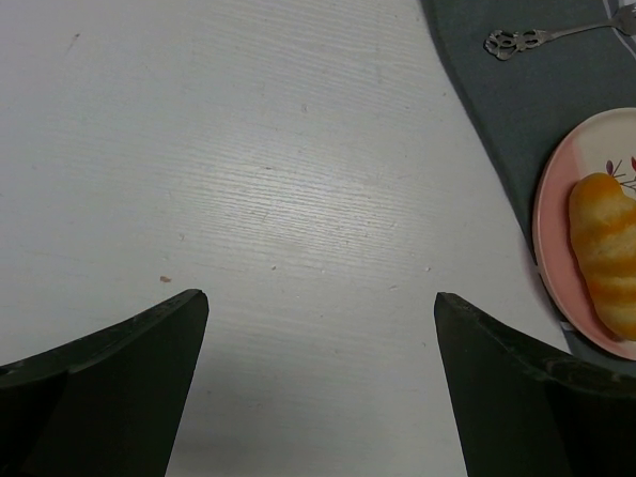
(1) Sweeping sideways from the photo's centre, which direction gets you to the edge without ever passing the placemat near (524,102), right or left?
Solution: left
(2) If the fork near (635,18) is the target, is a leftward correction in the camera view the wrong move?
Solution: yes
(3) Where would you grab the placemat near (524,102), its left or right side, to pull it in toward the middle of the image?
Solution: left
